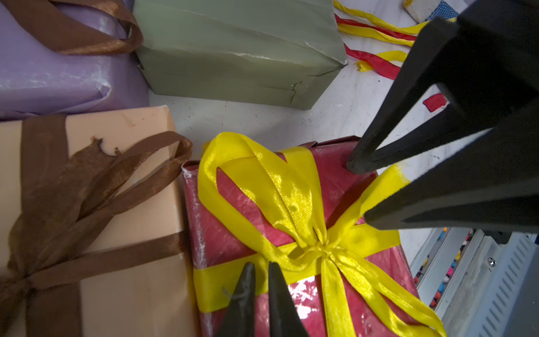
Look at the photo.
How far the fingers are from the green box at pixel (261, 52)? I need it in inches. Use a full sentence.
Right now, the green box at pixel (261, 52) is 5.7 in from the gripper tips.
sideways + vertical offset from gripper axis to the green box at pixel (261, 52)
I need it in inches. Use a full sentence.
To line the gripper up with the green box at pixel (261, 52) in its own frame, it should move 0.1 in left and 3.8 in up.
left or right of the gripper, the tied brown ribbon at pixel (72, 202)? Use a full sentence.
Relative to my fingers, the tied brown ribbon at pixel (72, 202) is on my left.
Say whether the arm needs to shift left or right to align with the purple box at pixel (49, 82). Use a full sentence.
Compared with the jaws, the purple box at pixel (49, 82) is off to the left.
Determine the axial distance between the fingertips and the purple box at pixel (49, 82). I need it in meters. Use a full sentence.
The approach depth from the fingertips to the purple box at pixel (49, 82) is about 0.047 m.
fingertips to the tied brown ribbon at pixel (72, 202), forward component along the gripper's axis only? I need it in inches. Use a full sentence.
Along the tool axis, the tied brown ribbon at pixel (72, 202) sits beyond the tool tip by 0.6 in.
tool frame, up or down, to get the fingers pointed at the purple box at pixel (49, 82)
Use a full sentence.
For pointing at the purple box at pixel (49, 82), the required vertical shift in the gripper's own frame is up.
